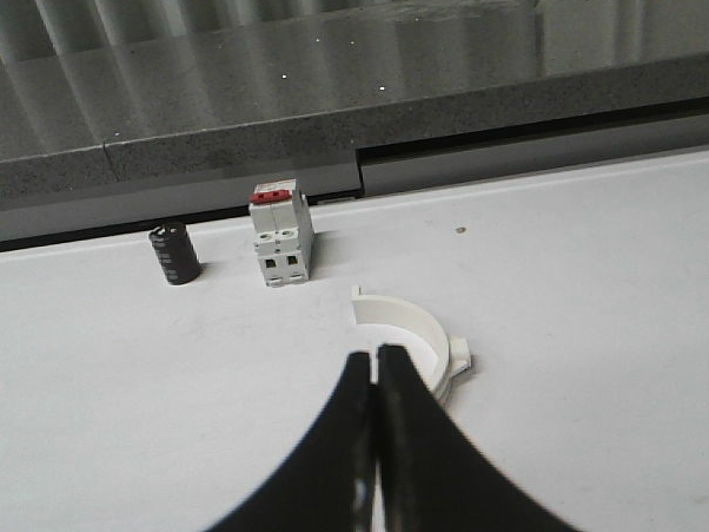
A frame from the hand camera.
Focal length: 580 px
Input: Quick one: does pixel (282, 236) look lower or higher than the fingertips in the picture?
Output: Higher
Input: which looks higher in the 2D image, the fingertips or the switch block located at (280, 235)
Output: The switch block located at (280, 235)
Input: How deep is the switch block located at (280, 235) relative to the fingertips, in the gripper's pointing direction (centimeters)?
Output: 32.5 centimeters
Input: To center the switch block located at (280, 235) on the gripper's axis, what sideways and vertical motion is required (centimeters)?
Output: Left 7.7 centimeters, down 8.8 centimeters
